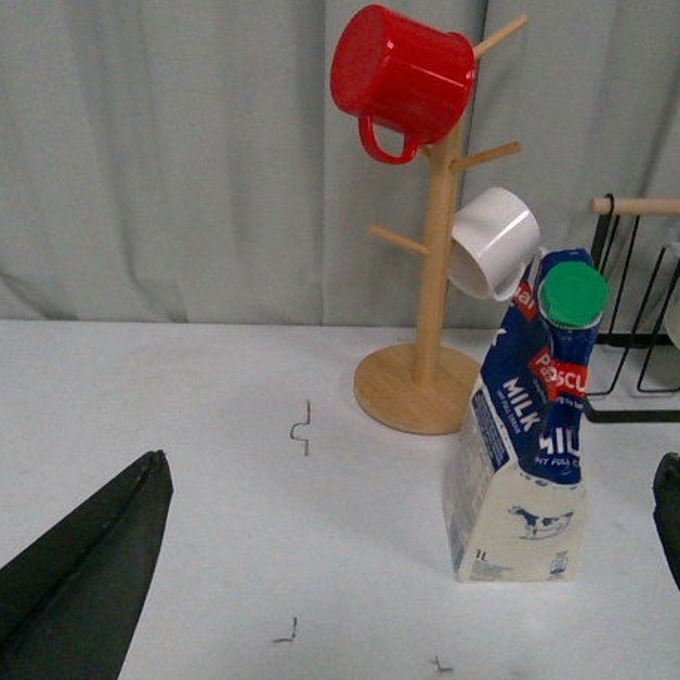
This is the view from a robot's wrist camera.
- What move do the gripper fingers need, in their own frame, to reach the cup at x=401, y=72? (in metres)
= 0.024 right / 0.028 up / 0.305 forward
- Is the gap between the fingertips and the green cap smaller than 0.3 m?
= Yes.
